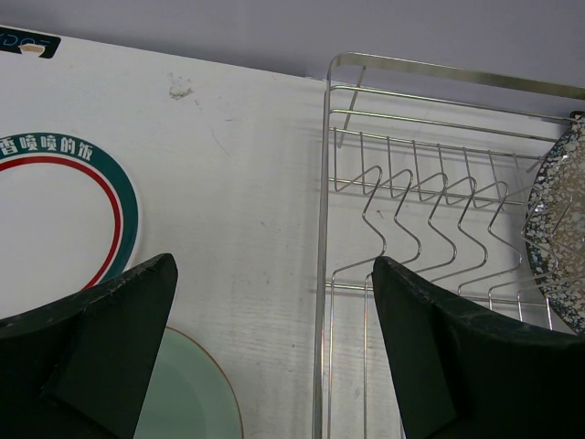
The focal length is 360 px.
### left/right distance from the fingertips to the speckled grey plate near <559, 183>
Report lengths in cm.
right 28 cm

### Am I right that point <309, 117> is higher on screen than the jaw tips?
yes

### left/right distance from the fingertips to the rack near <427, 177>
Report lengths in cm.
right 17 cm

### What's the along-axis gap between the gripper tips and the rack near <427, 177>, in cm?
22 cm

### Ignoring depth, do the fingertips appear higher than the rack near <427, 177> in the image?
no

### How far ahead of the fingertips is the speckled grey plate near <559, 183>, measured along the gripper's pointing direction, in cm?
18 cm

